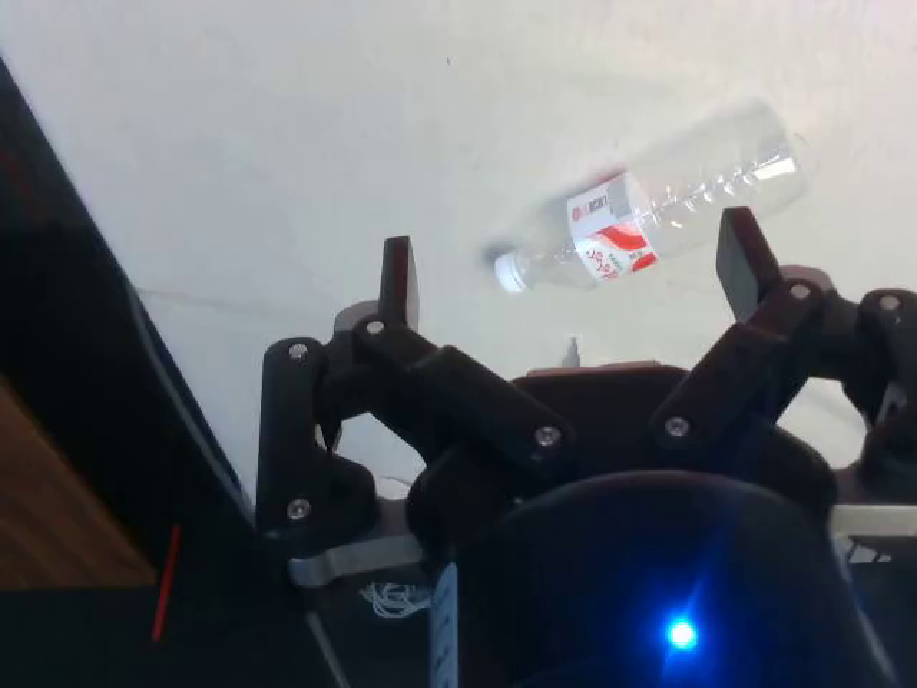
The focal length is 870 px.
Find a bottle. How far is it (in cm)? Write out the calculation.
Location: (652, 214)
Edges: (495, 274), (794, 143)
Size in pixels = √((794 - 495)² + (274 - 143)²) = 326 px
True size ≈ 22.7 cm
Distance = focal length · true size / size in pixels = 870 · 22.7 / 326 = 60.6 cm
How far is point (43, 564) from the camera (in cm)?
124.6
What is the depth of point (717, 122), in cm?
61.0
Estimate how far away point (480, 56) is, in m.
0.567
